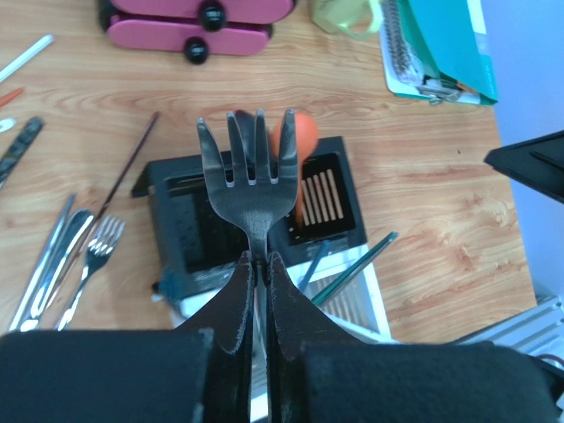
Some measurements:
> Could you tell me how far apart the point at x=212, y=286 and the point at x=446, y=201 really are, in centimetres?
roughly 46.3 cm
> which of the point at x=218, y=63 and the point at x=212, y=286 does the camera see from farther away
the point at x=218, y=63
> Estimate how far from the lens the point at x=462, y=148 is. Measure in centimetres.
roughly 66.1 cm
> In terms of distance to the camera, which is greater: the point at x=108, y=118 or the point at x=493, y=90?
the point at x=493, y=90
> Based on this photo, what's the distance between the point at x=60, y=319 and the point at x=493, y=90, in centimetres?
roughly 75.4 cm
> Between the point at x=60, y=319 and the point at x=446, y=201, how much farther out is the latter, in centimetres?
roughly 27.0 cm
> What's the distance between the point at x=462, y=148 and the point at x=218, y=63, in centimetres?
roughly 43.6 cm
